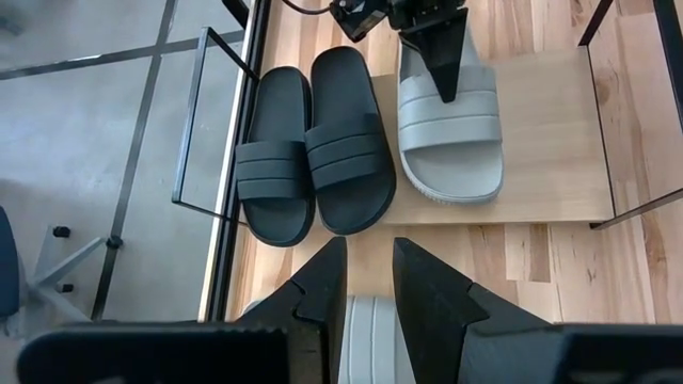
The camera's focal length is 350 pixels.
<question>For a 3.6 cm opening, is the black slide at (347, 145) narrow enough?
[A] No
[B] Yes</question>
<answer>[A]</answer>
<question>closer to camera: the black slide at (347, 145) or the light grey slide at (449, 131)?
[A] the light grey slide
[B] the black slide</question>
<answer>[A]</answer>
